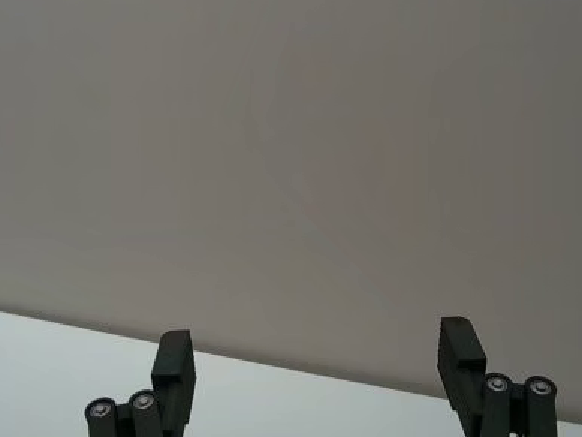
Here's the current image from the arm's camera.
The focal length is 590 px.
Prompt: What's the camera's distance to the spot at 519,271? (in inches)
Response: The depth is 15.7 in.

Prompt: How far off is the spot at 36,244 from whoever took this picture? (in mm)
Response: Somewhere near 481 mm.

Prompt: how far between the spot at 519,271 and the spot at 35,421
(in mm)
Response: Estimated: 348 mm.

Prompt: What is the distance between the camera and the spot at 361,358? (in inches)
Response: It's roughly 18.3 in from the lens.

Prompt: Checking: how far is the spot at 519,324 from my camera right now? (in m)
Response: 0.420 m, roughly.

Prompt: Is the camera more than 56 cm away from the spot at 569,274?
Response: no

